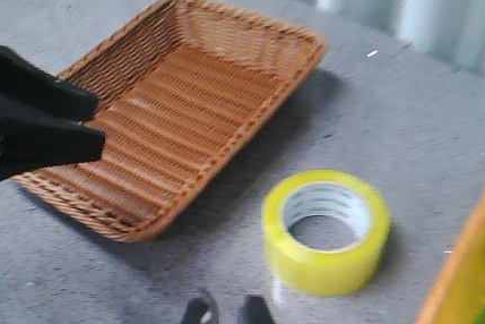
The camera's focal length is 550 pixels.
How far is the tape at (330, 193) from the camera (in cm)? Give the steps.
True span ≈ 11.8 cm
Edge pixels: (326, 170), (326, 295)
Span in the image = 295 - 170 = 125 px
Depth = focal length × true span / span in the image = 550 × 11.8 / 125 = 51.9 cm
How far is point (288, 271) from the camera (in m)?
0.493
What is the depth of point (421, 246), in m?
0.521
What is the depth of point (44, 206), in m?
0.598
